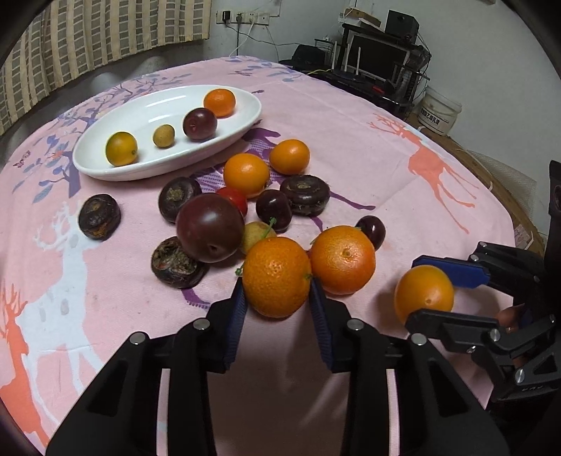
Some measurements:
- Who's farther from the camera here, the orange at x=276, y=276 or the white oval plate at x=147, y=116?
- Farther: the white oval plate
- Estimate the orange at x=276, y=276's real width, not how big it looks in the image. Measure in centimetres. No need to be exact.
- Approximately 4 centimetres.
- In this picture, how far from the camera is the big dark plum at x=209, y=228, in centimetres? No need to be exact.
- Somewhere near 11 centimetres.
